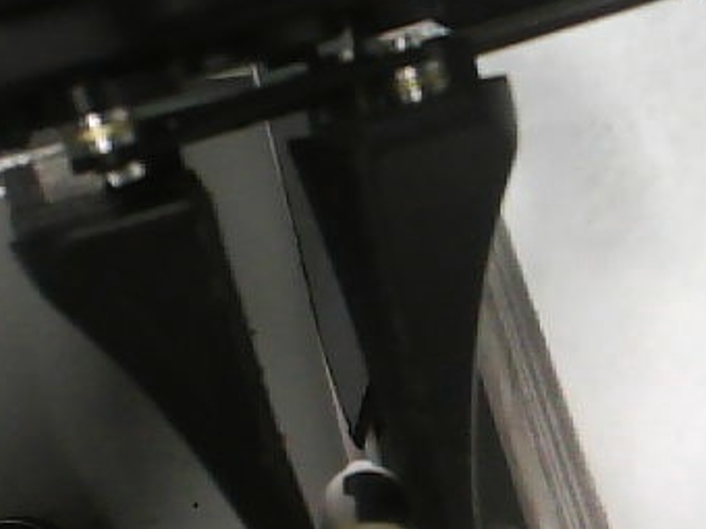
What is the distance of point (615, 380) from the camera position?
262mm

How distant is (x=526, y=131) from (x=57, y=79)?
20.2 cm

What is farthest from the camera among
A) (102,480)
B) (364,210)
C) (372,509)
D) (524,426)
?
(102,480)

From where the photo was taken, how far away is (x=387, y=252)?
0.134 m

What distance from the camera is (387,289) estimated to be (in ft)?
0.442

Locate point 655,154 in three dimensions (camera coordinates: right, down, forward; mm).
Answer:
(80, -29, 270)

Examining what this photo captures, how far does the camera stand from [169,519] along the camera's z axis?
3.747 feet

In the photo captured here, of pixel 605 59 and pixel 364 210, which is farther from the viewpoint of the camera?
pixel 605 59

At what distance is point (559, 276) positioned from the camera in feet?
0.916

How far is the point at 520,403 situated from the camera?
0.898 ft

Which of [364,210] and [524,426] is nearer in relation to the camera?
[364,210]

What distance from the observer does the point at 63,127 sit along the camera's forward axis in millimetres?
119

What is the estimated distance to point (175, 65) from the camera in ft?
0.405

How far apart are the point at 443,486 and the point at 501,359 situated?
152 millimetres

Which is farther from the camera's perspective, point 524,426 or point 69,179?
point 524,426

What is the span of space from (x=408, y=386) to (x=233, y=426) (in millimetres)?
26

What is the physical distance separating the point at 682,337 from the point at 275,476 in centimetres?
16.3

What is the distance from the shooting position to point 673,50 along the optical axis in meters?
0.275

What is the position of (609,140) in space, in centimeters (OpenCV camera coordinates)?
(7.0, -3.4, 28.0)

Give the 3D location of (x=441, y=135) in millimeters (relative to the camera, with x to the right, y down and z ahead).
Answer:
(11, -17, 133)

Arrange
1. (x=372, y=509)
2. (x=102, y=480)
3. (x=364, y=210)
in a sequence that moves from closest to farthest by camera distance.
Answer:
(x=372, y=509), (x=364, y=210), (x=102, y=480)

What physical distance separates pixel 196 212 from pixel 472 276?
44 millimetres

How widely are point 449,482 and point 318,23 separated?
0.060m
